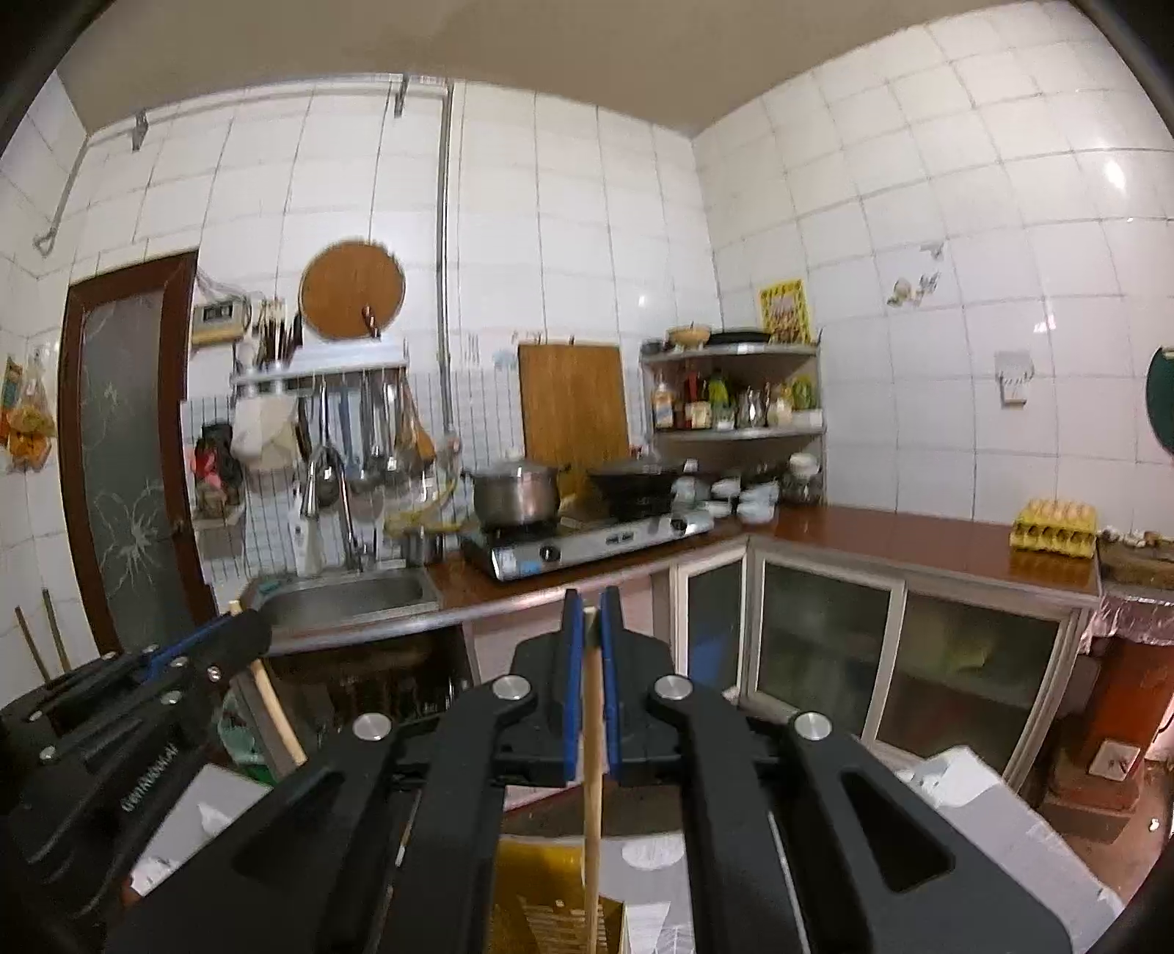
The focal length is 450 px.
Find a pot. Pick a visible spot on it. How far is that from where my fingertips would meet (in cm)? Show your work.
Where the fingertips would meet: pixel (592, 606), depth ≈ 12.9 cm
Pot: pixel (511, 492), depth ≈ 120.3 cm
Forward = object depth − fingertip depth = 120.3 − 12.9 = 107.4 cm
Right of the fingertips ≈ -20.7 cm
Down from the fingertips ≈ -1.0 cm
Distance = √(forward² + right² + down²) = √(107.4² + (-20.7)² + (-1.0)²) = 109.4 cm
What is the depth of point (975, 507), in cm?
113.6
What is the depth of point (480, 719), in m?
0.06
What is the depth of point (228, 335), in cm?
104.1
